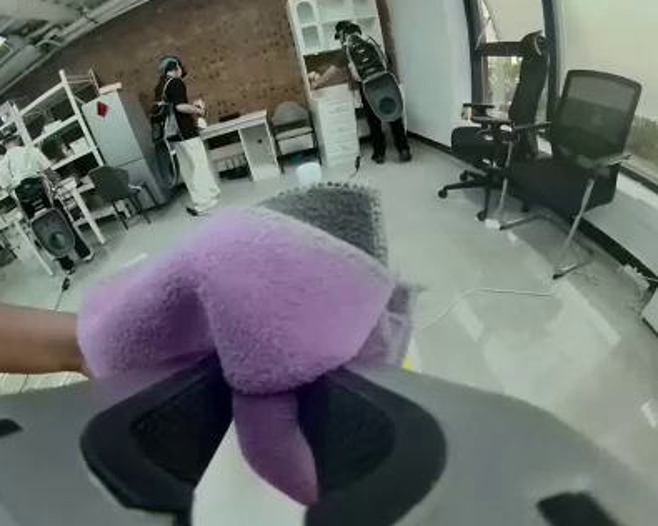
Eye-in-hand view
**What is the depth value of point (493, 305) in metres?**
Approximately 1.19 m.

**Which is at less depth: point (410, 223) or point (417, 172)?**
Point (410, 223).

**How far is point (305, 122) from me, looking through this camera in metres?**
Approximately 2.88 m.

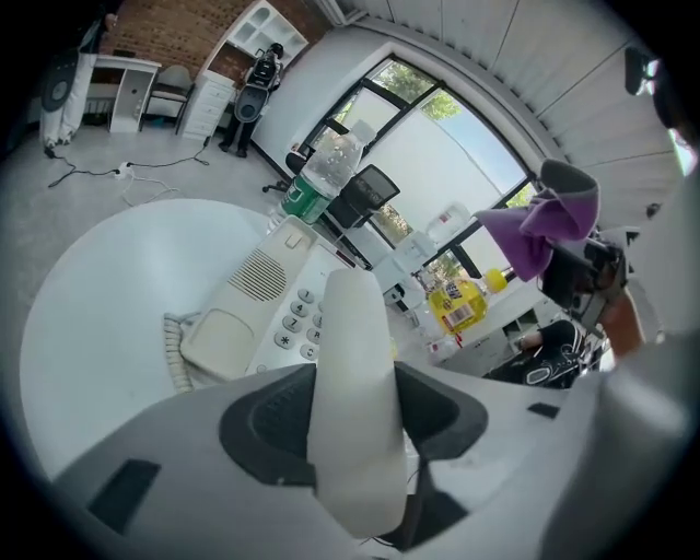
**What is the depth value of the desk phone at (288, 318) in metres?**
Approximately 0.16 m.

**Which is at less depth: point (417, 211) or point (328, 407)?**
Point (328, 407).

**How far is point (485, 252) from me, looking through this camera in metres?**
Approximately 1.88 m.

